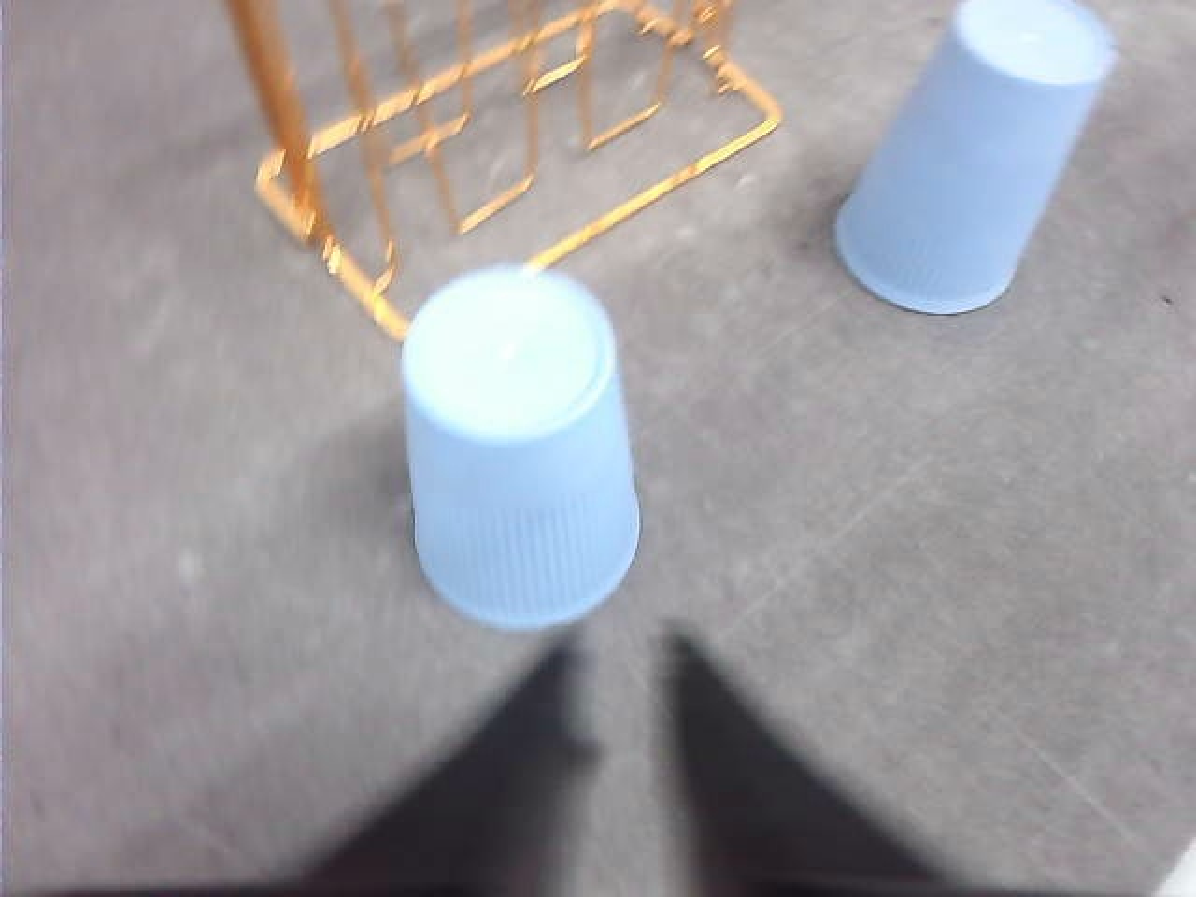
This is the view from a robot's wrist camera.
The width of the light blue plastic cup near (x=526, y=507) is 6.5 cm.
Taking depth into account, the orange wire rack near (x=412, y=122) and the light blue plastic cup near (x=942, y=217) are 26.2 cm apart.
